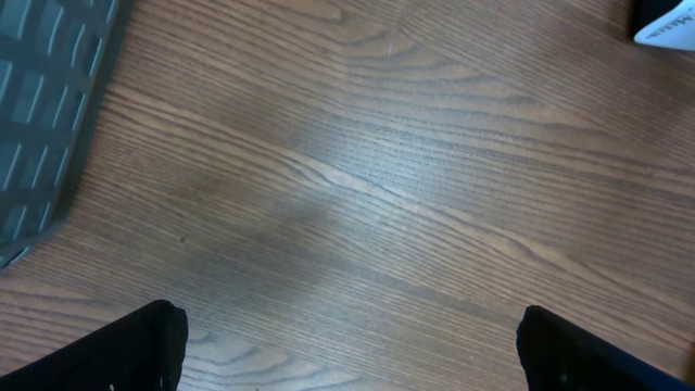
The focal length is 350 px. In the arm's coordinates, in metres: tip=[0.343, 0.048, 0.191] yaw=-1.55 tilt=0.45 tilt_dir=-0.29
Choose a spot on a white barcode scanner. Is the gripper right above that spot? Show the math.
White barcode scanner: at (662, 16)
Where the gripper would land: (312, 230)
Offset right in the picture ≈ 0.282 m
Offset up in the picture ≈ 0.178 m
Picture right, in the arm's axes = (cos(yaw), sin(yaw)) = (cos(-1.55), sin(-1.55)) = (0.021, -1.000)
Picture up, in the arm's axes = (-sin(yaw), cos(yaw)) = (1.000, 0.021)
Move = offset right × picture right + offset up × picture up = 0.282 × (0.021, -1.000) + 0.178 × (1.000, 0.021) = (0.184, -0.278) m
New position = tip + move = (0.343, 0.048) + (0.184, -0.278) = (0.527, -0.230) m
Distance to move = √(0.184² + (-0.278)²) = 0.333 m
Lined up (within 0.02 m)? 0.333 ≥ 0.02, so no
